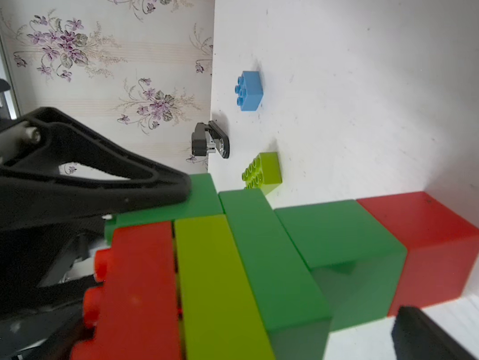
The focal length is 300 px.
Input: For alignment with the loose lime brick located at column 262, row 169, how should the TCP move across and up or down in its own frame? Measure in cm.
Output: Right by 1.4 centimetres; down by 6.0 centimetres.
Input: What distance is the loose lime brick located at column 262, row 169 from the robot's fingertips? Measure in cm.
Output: Approximately 20.8 centimetres.
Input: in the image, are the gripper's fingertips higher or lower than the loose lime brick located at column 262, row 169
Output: Lower.
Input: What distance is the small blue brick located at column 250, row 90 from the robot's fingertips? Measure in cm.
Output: Approximately 26.1 centimetres.
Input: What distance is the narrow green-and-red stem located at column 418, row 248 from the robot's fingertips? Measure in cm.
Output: Approximately 6.3 centimetres.
